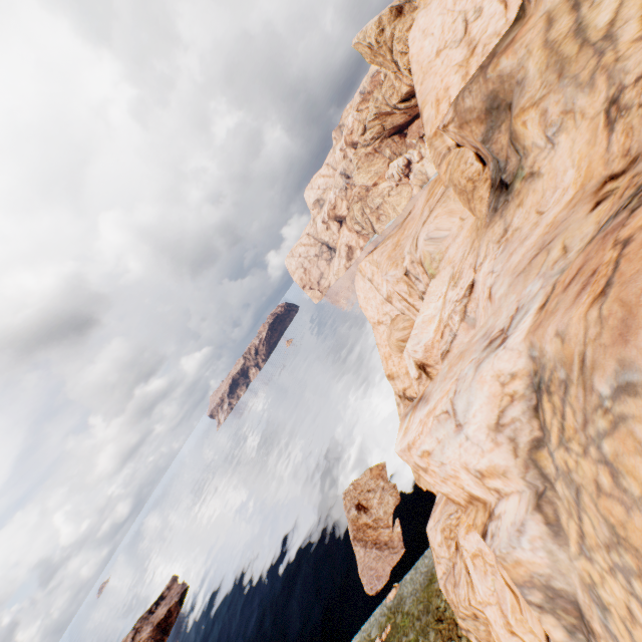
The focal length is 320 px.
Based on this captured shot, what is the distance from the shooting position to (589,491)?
4094 mm

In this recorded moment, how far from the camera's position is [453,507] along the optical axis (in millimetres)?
22172

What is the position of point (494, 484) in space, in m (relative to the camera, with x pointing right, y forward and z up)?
(3.69, 6.84, -3.47)

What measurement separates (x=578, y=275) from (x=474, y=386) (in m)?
3.23

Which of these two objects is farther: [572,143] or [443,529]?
[443,529]

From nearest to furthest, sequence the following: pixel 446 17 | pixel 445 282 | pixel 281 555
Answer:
pixel 445 282, pixel 446 17, pixel 281 555

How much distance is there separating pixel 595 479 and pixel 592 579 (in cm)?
193

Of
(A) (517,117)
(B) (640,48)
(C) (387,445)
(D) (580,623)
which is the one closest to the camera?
(D) (580,623)

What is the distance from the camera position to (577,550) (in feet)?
16.0

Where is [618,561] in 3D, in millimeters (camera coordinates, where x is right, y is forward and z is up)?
(3518, 3797, -2842)

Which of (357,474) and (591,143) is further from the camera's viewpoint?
(357,474)

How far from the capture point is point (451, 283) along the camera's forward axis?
53.9 ft

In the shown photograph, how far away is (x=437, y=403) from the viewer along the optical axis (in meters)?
8.87

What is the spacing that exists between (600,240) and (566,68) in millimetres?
7386

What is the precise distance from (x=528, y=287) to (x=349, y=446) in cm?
5148

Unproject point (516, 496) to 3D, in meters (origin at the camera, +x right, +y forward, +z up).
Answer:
(3.89, 6.41, -3.49)

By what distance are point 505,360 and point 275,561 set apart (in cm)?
6162

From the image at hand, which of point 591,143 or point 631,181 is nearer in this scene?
point 631,181

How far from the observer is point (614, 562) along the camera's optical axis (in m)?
3.91

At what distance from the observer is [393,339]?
31969 mm

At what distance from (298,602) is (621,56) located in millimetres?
56088

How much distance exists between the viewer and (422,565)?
2958 centimetres

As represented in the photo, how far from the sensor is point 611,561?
13.1 ft
